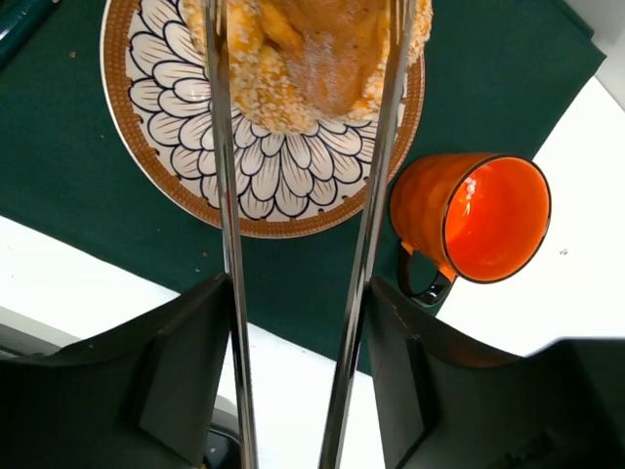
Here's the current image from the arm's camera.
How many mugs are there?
One
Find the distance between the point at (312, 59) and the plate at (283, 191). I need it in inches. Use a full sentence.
distance from the point at (312, 59) to the plate at (283, 191) is roughly 4.8 inches
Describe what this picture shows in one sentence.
A gripper with two long metal fingers is over a patterned plate holding orange and whitish food, with a mug beside it on a dark green cloth over a white surface.
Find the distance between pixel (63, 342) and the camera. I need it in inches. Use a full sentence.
The camera is separated from pixel (63, 342) by 11.0 inches.
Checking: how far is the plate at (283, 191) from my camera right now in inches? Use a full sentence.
In camera coordinates, the plate at (283, 191) has a depth of 11.0 inches.
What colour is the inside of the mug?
Bright orange-red
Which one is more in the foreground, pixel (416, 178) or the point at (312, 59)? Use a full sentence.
Of pixel (416, 178) and the point at (312, 59), the one in front from the camera's view is the point at (312, 59).
